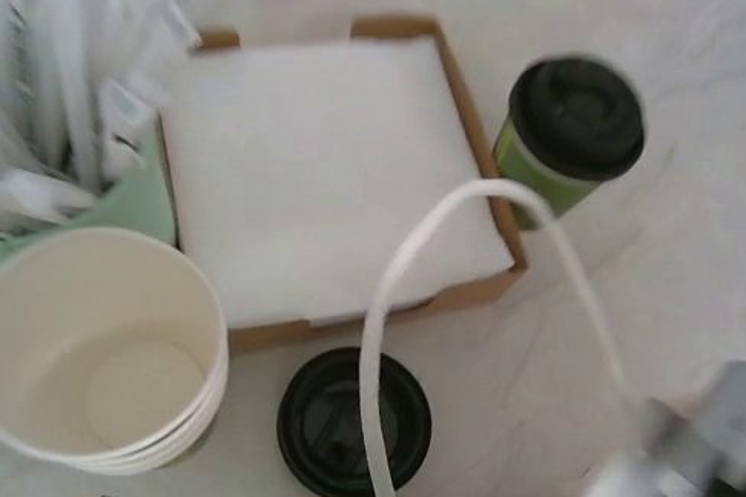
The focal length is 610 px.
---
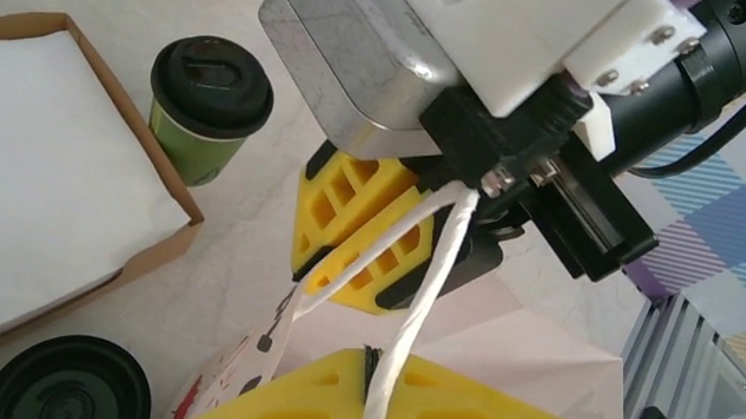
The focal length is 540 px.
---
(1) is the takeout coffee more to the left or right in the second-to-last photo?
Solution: right
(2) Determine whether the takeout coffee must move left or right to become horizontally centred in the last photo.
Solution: right
